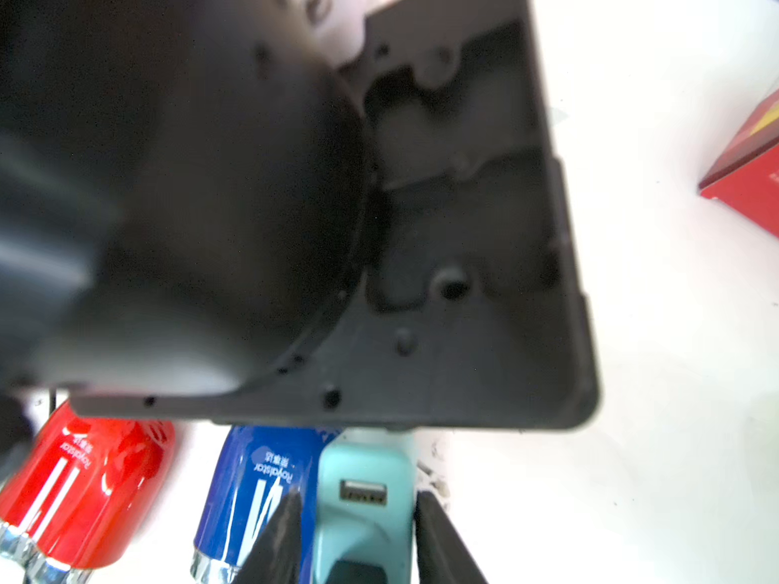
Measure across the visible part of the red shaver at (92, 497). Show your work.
True span ~ 5.0 cm
Opposite edges: (32, 458), (138, 528)
Apparent span = sqrt((138 - 32)**2 + (528 - 458)**2) = 127 px
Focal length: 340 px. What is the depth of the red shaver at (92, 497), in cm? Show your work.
Distance from the camera = focal length * true span / apparent span = 340 * 5.0 / 127 = 13.4 cm
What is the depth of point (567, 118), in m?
0.179
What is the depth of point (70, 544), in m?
0.131
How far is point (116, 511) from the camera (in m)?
0.135
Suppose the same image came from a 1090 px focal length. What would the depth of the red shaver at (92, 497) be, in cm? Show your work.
Distance from the camera = focal length * true span / apparent span = 1090 * 5.0 / 127 = 42.9 cm
